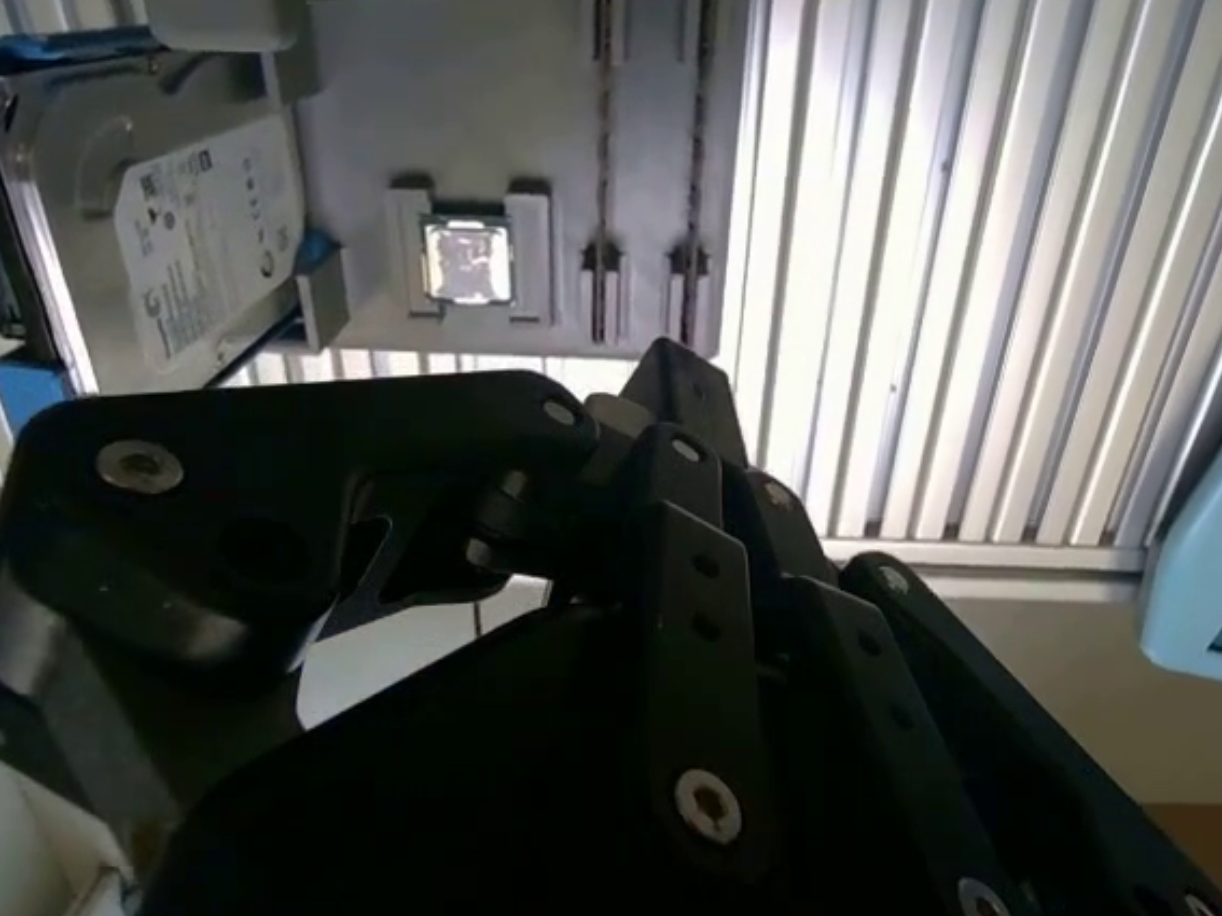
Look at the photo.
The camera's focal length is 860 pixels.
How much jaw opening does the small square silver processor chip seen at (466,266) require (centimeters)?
approx. 3.5 cm

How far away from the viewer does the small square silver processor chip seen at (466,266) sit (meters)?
approx. 0.343 m

